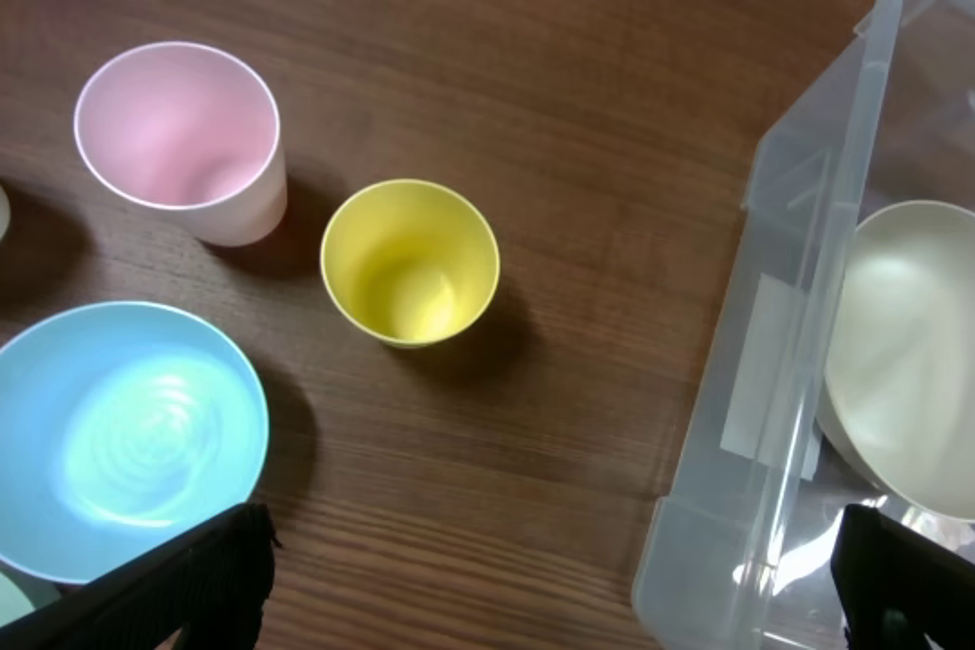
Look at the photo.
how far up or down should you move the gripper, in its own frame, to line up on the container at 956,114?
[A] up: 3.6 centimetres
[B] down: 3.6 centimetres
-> A
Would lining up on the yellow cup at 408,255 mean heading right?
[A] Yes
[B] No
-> B
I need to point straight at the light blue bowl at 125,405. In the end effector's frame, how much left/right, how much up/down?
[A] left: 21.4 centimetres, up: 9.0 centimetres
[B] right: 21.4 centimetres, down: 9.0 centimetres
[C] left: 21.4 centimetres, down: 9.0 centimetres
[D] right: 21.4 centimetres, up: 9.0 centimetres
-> C
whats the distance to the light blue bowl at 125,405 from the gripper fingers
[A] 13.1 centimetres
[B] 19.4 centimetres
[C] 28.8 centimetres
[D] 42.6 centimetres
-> C
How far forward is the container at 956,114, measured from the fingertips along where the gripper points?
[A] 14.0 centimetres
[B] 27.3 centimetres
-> B
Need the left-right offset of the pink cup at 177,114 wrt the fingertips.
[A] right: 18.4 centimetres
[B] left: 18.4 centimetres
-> B
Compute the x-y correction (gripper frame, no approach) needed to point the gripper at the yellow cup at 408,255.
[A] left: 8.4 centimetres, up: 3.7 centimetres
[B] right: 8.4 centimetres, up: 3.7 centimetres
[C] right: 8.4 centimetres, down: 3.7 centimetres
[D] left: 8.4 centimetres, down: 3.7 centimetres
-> D
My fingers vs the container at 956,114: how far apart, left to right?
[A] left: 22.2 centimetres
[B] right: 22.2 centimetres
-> B
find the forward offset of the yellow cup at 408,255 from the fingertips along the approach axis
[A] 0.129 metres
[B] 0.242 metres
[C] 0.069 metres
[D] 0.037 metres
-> B
